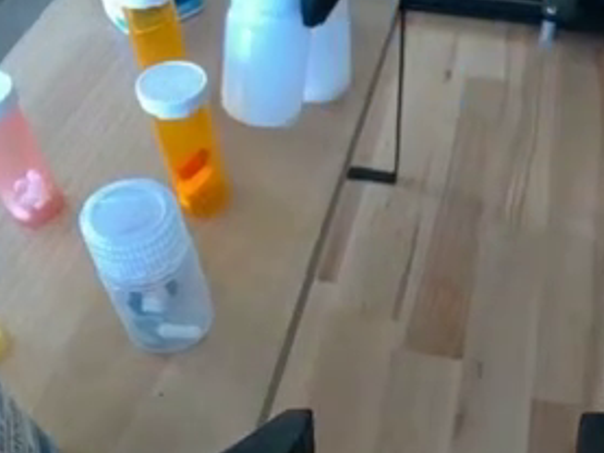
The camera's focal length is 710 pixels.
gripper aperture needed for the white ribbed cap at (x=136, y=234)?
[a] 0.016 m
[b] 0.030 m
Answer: [b] 0.030 m
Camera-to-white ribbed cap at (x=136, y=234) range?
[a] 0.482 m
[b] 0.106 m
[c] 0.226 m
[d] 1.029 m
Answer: [c] 0.226 m
